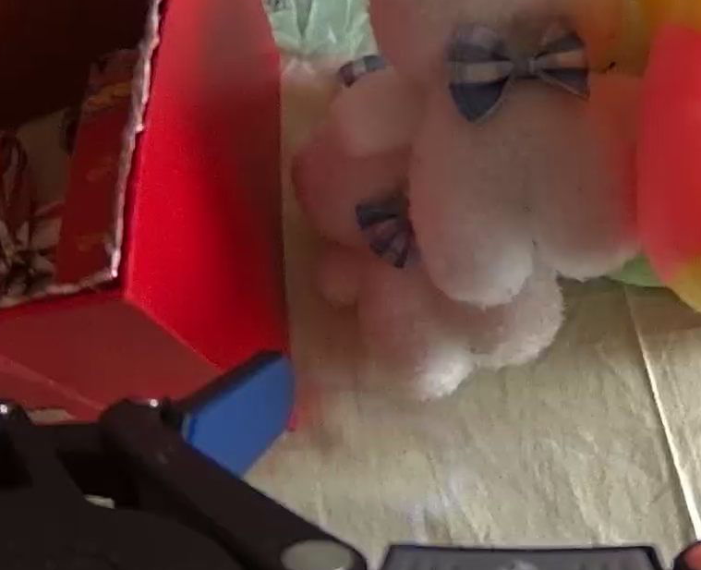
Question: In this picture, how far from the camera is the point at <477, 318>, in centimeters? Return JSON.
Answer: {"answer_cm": 21.6}

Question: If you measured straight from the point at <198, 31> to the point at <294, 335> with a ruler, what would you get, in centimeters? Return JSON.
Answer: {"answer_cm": 12.4}

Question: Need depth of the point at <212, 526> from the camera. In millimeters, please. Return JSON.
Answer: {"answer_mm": 76}

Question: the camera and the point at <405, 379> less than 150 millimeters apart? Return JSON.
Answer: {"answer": false}

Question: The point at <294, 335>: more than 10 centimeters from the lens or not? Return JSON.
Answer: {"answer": true}

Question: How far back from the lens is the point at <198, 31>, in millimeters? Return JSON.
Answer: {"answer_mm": 210}

